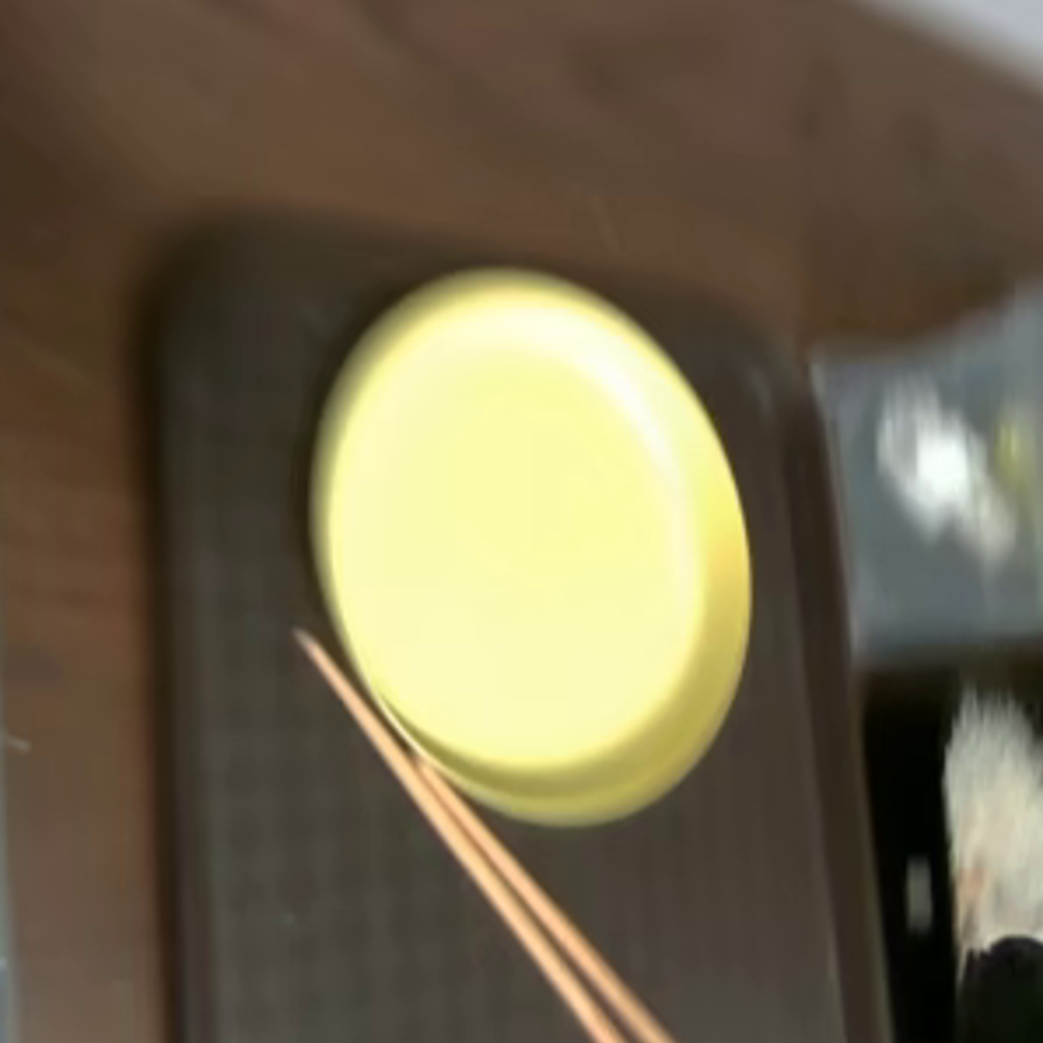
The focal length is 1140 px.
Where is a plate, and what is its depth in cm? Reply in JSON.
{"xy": [530, 509], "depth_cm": 41.6}
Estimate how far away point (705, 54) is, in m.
0.512
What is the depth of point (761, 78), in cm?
53.3
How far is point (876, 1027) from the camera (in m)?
0.482
